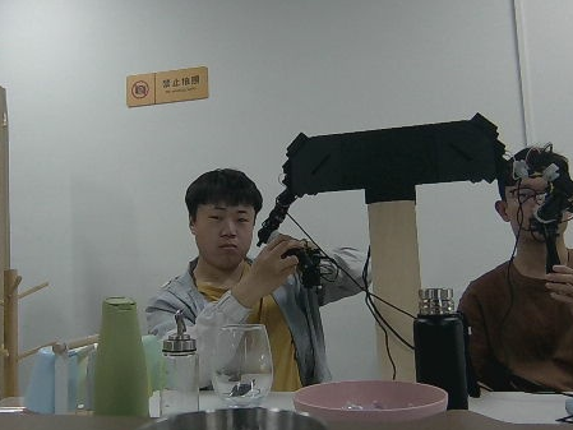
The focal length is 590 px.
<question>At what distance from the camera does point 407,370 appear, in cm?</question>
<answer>Approximately 116.6 cm.</answer>
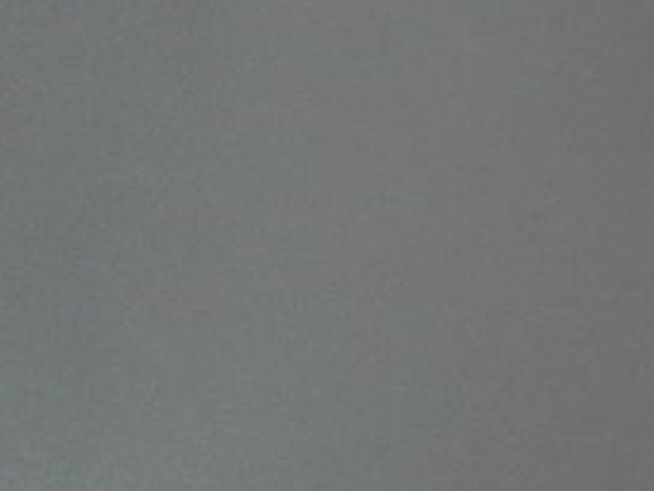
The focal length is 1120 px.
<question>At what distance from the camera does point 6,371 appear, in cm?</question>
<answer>Approximately 37.6 cm.</answer>
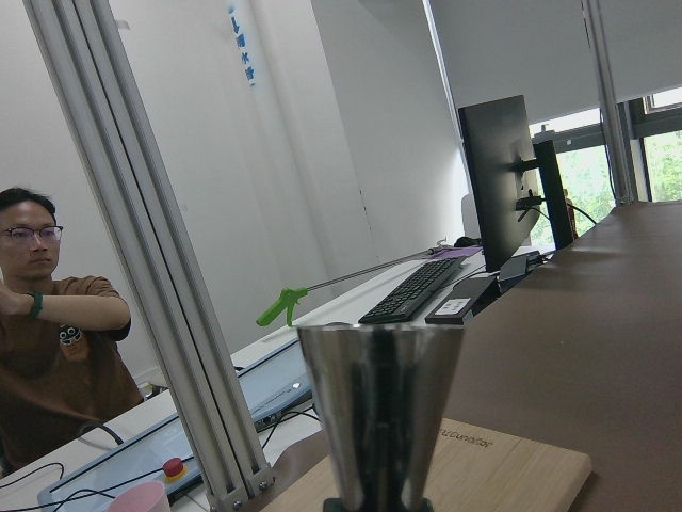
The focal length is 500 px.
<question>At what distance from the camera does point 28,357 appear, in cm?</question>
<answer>Approximately 132.8 cm.</answer>
